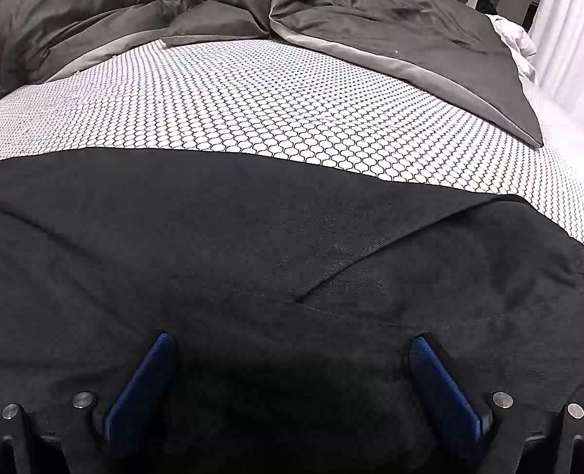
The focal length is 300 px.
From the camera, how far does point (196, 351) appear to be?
0.100 metres

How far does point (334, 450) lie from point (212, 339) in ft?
0.194

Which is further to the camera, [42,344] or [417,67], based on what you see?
[417,67]

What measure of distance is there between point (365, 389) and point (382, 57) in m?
0.395

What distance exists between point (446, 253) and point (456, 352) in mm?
51

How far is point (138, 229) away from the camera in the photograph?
0.136 metres

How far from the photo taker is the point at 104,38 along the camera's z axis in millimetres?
408

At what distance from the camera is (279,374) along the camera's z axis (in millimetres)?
95

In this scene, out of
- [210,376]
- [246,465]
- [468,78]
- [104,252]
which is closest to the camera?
[246,465]

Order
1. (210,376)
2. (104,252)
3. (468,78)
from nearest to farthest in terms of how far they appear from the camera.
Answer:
(210,376) < (104,252) < (468,78)

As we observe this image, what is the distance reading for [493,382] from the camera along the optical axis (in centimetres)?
8.8

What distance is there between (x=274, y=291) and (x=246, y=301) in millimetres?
13

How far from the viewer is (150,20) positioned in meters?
0.441

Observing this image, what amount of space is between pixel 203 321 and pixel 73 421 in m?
0.066

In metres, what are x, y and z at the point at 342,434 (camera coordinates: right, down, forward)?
(0.016, 0.063, 0.080)

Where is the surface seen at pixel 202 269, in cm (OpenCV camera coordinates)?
(-3.8, 1.4, 12.4)

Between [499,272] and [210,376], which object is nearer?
[210,376]

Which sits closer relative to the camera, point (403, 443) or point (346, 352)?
point (403, 443)

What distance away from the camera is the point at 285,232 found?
0.138 meters

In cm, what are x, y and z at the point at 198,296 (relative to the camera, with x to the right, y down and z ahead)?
(-3.8, 2.4, 11.5)

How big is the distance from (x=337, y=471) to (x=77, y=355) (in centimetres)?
10.6

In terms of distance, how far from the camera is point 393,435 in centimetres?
7.7

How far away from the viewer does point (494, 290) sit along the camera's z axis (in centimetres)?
12.1
